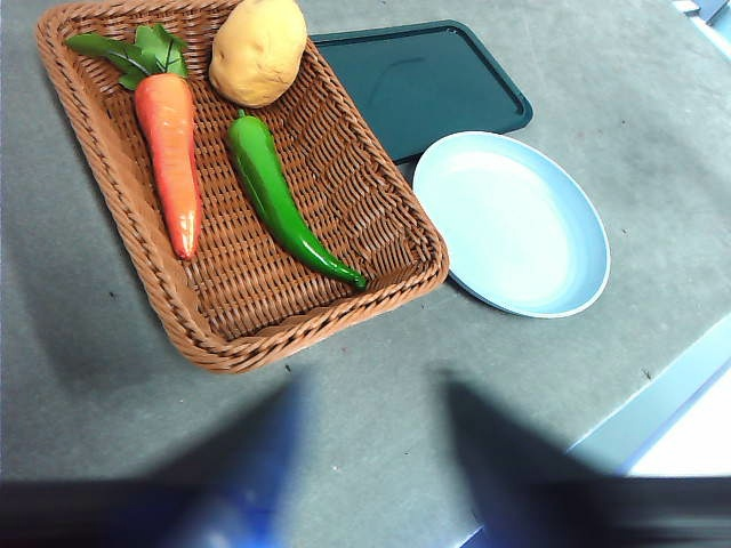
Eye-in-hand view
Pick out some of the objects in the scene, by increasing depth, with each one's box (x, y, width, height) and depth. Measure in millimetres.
1. brown wicker basket: [37, 0, 411, 372]; 354 mm
2. orange carrot: [135, 73, 67, 186]; 366 mm
3. green chili pepper: [228, 111, 140, 179]; 380 mm
4. yellow potato: [209, 0, 98, 107]; 386 mm
5. light blue plate: [413, 131, 197, 186]; 490 mm
6. dark green tray: [312, 21, 220, 141]; 546 mm

